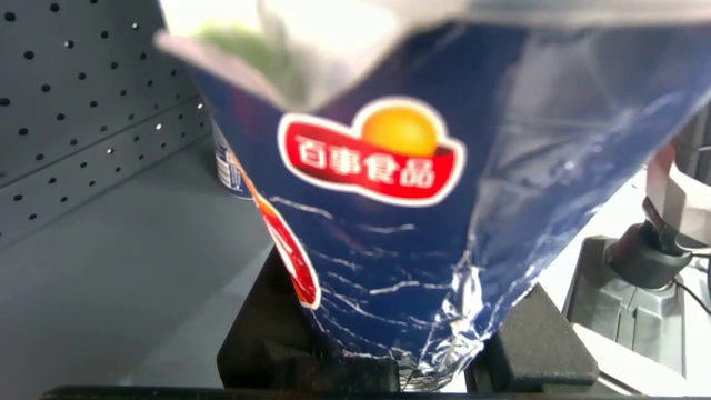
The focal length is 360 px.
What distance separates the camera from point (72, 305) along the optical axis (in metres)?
0.271

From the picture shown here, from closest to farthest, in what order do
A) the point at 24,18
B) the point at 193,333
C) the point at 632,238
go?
the point at 24,18 → the point at 193,333 → the point at 632,238

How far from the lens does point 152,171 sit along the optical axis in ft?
1.196

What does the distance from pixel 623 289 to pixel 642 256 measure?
51 mm

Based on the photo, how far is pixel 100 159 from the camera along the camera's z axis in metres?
0.313

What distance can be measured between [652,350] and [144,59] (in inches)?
23.97

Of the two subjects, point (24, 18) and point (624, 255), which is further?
point (624, 255)

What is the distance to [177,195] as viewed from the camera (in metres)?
0.355

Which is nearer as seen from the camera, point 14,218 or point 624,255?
point 14,218

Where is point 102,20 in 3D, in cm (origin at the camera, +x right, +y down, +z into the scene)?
(-17.8, -13.0, 25.1)

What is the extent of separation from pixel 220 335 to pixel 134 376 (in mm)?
61

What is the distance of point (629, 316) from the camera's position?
453 millimetres

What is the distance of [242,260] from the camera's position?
32.7cm

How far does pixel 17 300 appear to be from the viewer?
0.263m

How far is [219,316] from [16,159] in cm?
18.5

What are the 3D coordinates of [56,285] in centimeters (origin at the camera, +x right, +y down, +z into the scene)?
(-23.3, 6.1, 27.7)

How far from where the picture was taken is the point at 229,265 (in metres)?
0.322

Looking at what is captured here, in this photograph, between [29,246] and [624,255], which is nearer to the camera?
[29,246]

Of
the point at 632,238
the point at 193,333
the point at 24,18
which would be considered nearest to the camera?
the point at 24,18

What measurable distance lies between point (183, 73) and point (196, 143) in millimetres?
88

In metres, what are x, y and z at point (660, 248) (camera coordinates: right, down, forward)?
(0.377, 0.052, 0.449)

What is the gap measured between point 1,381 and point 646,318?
63.3 centimetres

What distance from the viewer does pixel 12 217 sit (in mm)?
277
